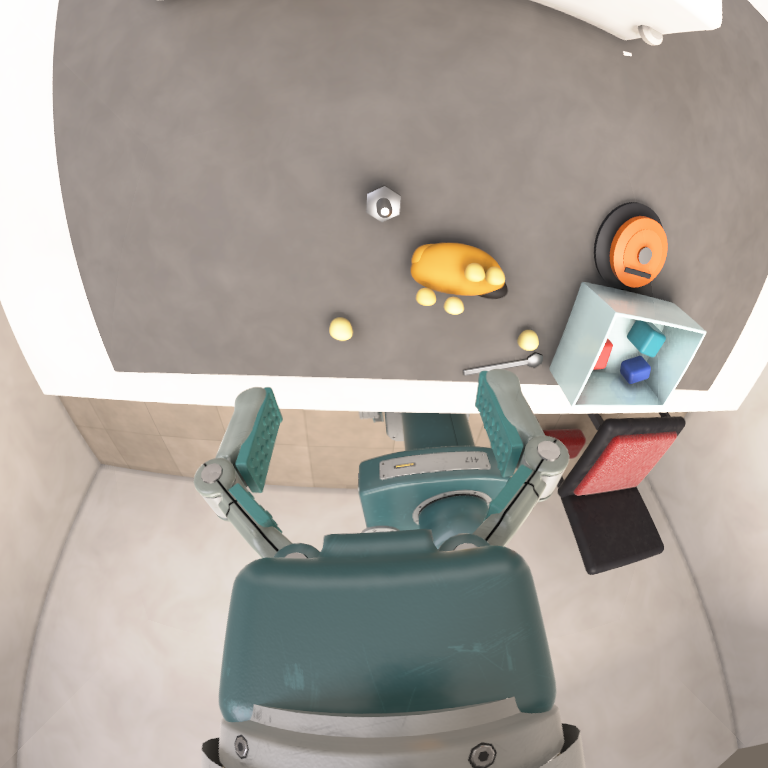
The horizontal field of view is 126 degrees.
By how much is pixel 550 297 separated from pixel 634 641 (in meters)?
2.151

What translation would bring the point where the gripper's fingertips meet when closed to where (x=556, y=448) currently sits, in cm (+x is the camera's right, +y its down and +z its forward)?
(4.9, 1.4, -3.5)

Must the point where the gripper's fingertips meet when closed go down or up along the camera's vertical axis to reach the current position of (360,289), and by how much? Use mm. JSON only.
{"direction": "up", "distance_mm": 125}

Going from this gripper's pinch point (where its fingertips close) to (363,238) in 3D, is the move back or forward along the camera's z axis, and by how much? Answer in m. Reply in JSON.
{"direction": "forward", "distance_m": 0.274}

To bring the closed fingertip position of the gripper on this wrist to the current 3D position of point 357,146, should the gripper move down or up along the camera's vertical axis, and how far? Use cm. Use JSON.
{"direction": "up", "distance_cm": 26.5}

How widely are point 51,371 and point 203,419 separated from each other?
3.886ft

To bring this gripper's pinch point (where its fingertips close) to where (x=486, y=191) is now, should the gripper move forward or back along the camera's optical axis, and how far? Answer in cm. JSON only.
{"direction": "forward", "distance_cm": 23.8}

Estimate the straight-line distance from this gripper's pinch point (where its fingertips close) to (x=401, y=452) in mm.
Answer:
550

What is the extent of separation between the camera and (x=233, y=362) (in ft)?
1.648

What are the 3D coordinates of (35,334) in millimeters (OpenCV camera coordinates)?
(-695, -99, 442)

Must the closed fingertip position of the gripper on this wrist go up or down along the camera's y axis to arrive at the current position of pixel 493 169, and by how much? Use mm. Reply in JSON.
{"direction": "up", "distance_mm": 253}

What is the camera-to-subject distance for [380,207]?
1.024ft

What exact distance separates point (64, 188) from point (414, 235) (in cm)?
51.0

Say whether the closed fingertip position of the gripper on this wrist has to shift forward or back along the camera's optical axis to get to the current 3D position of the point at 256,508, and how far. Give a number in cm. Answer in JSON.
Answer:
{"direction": "back", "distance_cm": 4.2}

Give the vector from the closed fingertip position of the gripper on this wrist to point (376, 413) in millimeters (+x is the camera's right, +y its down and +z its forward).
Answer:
(-21, 89, 967)

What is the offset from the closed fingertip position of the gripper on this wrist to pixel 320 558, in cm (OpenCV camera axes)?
(-0.9, 2.9, -6.1)

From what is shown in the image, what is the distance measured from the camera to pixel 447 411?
0.606m

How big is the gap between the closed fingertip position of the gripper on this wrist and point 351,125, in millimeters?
341

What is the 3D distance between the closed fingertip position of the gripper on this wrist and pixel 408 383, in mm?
444

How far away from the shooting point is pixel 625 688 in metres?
1.029
